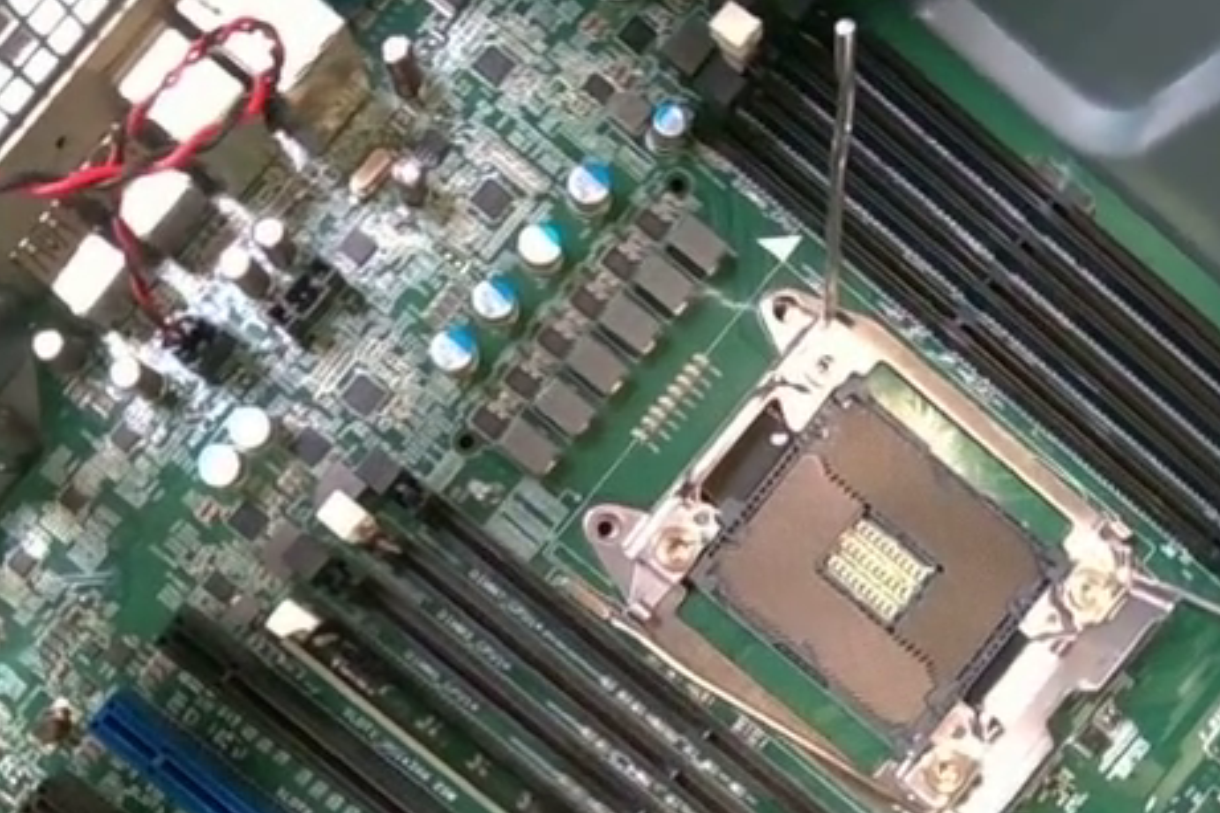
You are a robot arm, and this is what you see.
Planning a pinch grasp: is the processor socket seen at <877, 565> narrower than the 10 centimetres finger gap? yes
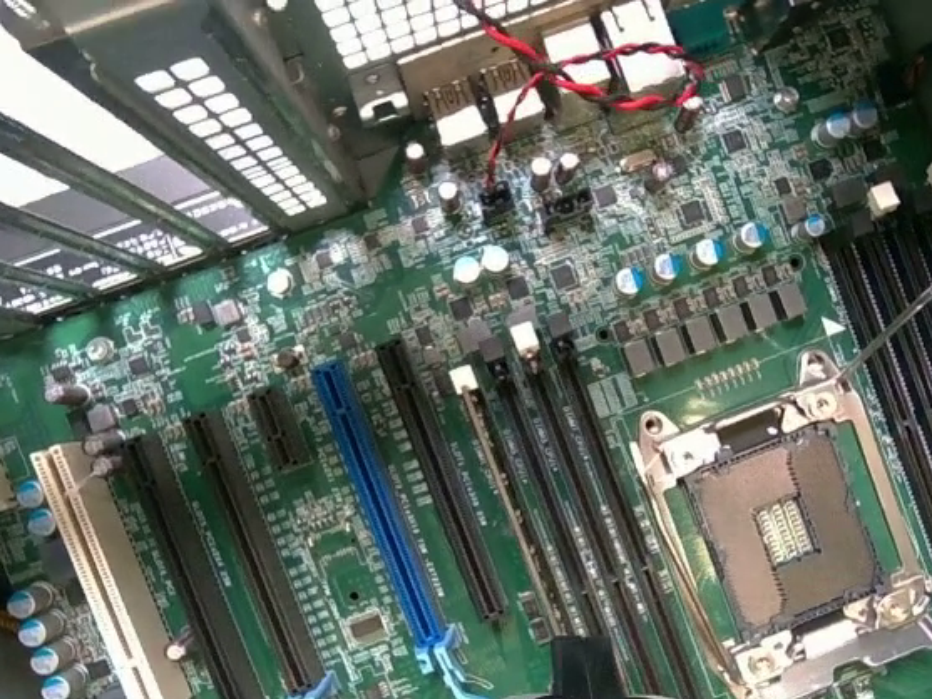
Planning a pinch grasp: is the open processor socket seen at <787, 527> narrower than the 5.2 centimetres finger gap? no
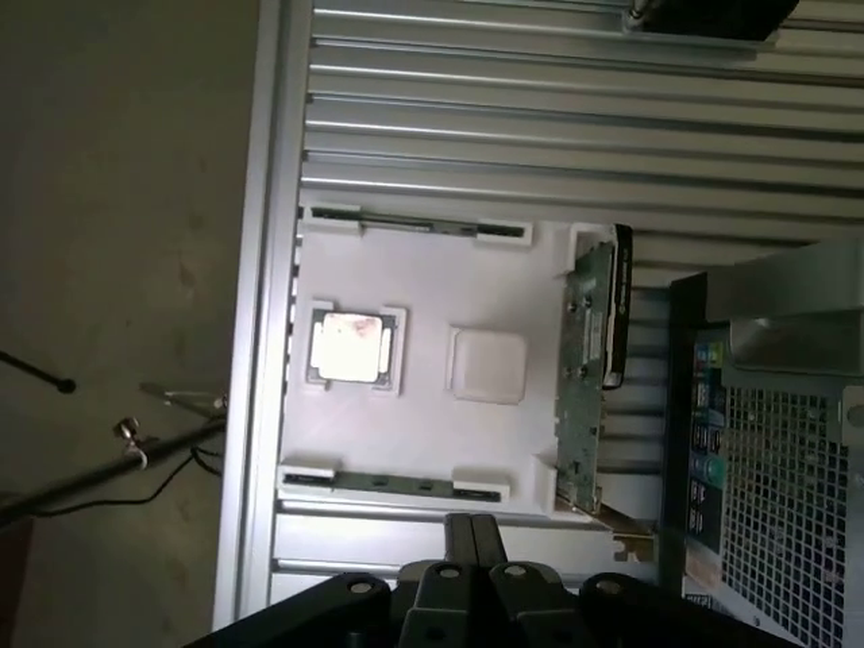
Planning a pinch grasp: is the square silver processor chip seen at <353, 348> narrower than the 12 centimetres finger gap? yes
